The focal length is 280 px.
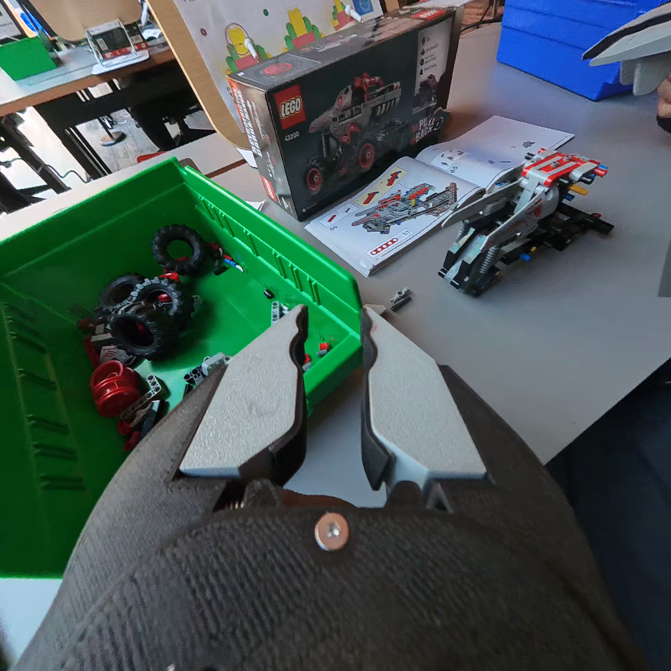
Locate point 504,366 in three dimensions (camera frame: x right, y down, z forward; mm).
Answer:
(141, 26, 234)

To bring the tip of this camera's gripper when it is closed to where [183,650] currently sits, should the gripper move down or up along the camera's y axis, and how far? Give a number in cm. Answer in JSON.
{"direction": "down", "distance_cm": 5.8}

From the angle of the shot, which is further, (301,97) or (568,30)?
(568,30)

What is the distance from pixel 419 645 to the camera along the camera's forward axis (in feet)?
0.126

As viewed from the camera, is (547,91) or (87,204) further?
(547,91)

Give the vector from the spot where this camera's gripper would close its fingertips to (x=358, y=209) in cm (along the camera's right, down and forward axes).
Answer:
(3.0, -15.2, 22.2)

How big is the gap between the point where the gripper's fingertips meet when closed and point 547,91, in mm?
643

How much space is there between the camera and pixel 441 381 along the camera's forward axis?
8.8cm

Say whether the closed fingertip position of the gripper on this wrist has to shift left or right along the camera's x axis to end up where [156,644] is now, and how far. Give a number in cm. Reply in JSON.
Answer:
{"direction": "left", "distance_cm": 2.4}

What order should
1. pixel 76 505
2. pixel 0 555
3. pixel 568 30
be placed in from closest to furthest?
1. pixel 0 555
2. pixel 76 505
3. pixel 568 30

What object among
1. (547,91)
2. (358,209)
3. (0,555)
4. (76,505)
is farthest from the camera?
(547,91)

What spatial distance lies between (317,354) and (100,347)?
0.233 m

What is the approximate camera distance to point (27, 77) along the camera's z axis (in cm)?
123.5

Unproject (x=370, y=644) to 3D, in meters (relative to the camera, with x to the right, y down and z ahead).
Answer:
(0.005, 0.042, 0.039)

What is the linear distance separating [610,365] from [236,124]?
483 mm

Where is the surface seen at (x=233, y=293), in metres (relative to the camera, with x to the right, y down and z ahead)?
(-0.116, -0.048, 0.321)

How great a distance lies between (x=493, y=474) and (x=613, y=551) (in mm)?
279

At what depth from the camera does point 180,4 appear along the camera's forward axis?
315 millimetres

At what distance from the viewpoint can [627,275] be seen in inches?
10.48

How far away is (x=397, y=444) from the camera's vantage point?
69 millimetres

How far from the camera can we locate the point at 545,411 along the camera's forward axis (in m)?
0.212

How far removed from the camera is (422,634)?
0.039 metres

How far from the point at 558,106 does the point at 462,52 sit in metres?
0.349

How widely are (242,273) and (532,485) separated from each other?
335 millimetres

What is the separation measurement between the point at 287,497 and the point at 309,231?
303 mm

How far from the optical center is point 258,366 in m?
0.094
